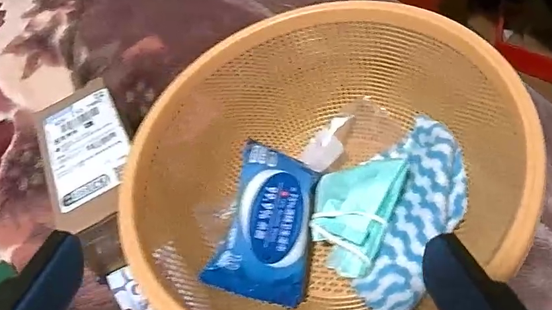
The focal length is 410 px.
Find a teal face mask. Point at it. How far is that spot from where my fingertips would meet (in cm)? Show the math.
Where the fingertips would meet: pixel (250, 240), depth ≈ 12.9 cm
Teal face mask: pixel (357, 200), depth ≈ 27.7 cm
Ahead = object depth − fingertip depth = 27.7 − 12.9 = 14.8 cm
Right of the fingertips ≈ 7.7 cm
Down from the fingertips ≈ 1.5 cm
Straight-line distance = √(ahead² + right² + down²) = √(14.8² + 7.7² + 1.5²) = 16.8 cm
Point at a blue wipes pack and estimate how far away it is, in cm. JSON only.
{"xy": [262, 256], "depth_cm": 27.4}
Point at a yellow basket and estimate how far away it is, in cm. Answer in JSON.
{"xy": [273, 84], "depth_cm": 35.6}
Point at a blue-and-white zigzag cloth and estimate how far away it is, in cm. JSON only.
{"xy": [431, 206], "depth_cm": 24.9}
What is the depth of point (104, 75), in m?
0.52
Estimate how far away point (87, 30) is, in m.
0.57
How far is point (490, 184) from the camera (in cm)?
23.1
